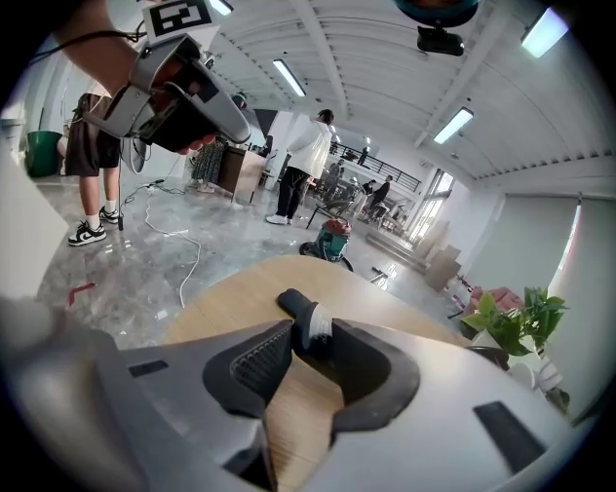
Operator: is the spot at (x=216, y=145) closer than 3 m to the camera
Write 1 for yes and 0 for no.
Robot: 1
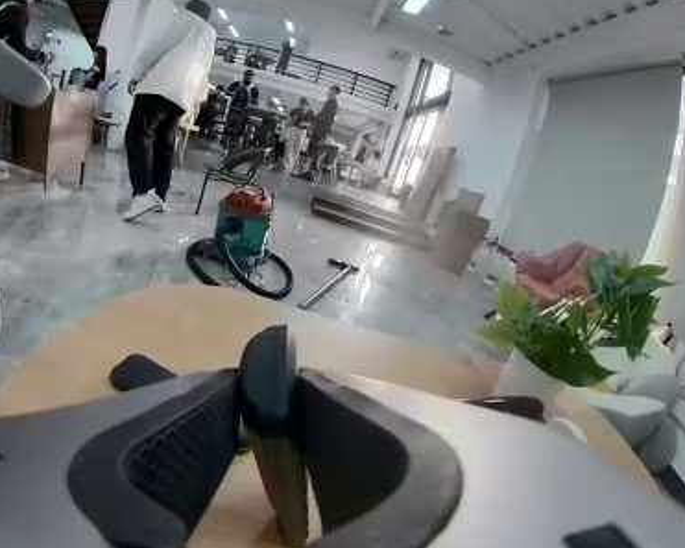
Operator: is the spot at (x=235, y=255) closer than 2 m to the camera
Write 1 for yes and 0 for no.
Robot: 1
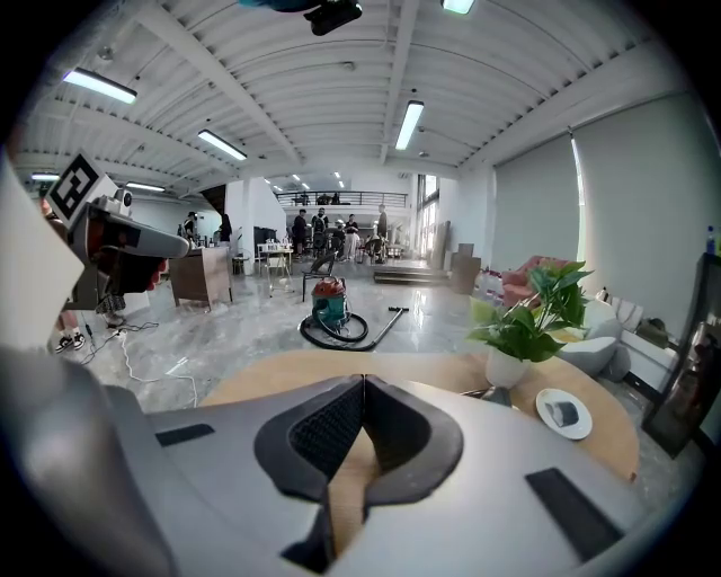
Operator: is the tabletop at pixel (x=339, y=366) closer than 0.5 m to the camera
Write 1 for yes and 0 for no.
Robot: 1
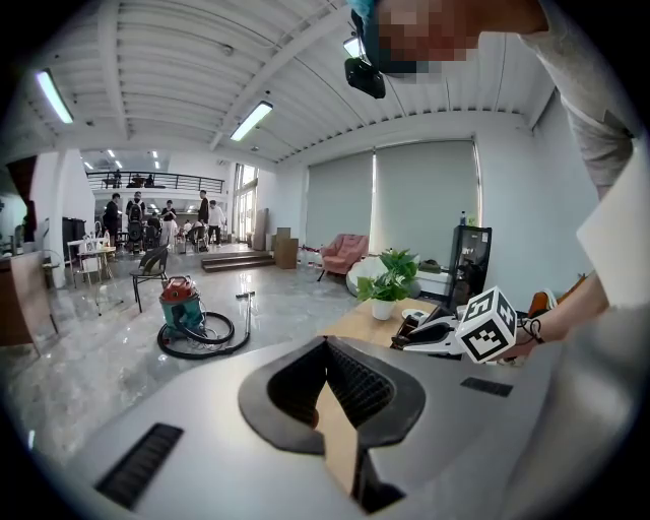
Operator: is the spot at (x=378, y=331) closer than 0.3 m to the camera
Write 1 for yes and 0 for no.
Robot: 0
